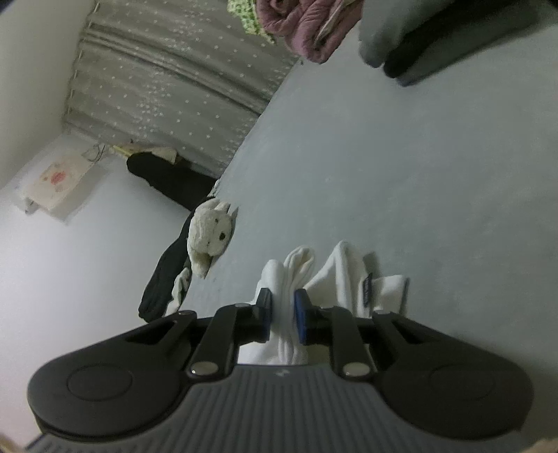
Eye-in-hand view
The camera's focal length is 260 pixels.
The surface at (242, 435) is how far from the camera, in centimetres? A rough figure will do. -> ~4 centimetres
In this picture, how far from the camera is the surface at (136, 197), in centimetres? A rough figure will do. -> ~236 centimetres
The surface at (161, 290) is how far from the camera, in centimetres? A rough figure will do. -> ~104 centimetres
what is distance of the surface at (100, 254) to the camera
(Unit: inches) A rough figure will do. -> ~73 inches
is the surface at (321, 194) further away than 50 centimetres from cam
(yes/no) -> no
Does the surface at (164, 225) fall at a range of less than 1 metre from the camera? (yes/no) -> no
